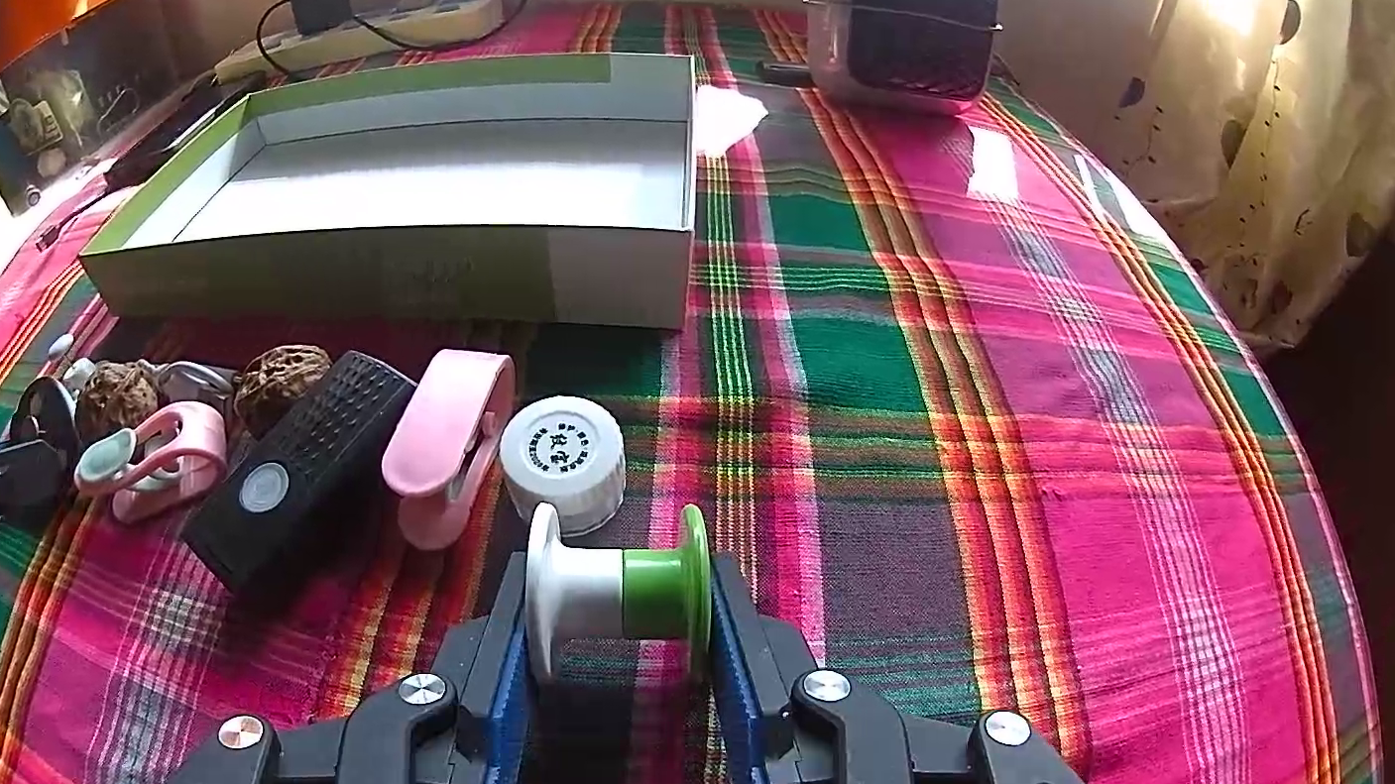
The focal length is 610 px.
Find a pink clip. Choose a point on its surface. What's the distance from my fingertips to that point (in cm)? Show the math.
Where the fingertips would meet: at (620, 587), depth ≈ 12.9 cm
Pink clip: at (457, 413), depth ≈ 13.0 cm
Forward = object depth - fingertip depth = 13.0 - 12.9 = 0.1 cm
Right of the fingertips ≈ -3.6 cm
Down from the fingertips ≈ -3.8 cm
Straight-line distance = √(forward² + right² + down²) = √(0.1² + (-3.6)² + (-3.8)²) = 5.2 cm
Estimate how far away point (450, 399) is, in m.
0.13
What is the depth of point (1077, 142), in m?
0.31
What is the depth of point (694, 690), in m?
0.11
